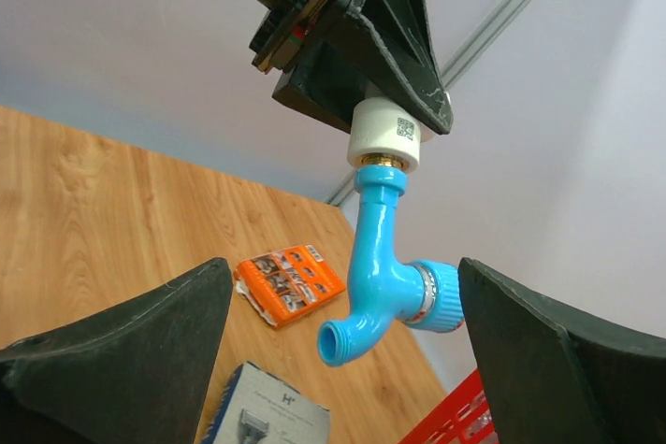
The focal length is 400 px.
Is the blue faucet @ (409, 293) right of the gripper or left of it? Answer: right
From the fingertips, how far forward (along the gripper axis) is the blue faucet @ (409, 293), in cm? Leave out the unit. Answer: 0.9
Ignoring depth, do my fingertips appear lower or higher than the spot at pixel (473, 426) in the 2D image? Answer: higher
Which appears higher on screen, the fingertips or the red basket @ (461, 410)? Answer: the fingertips
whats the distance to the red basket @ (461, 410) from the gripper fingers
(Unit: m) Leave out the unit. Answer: 0.065
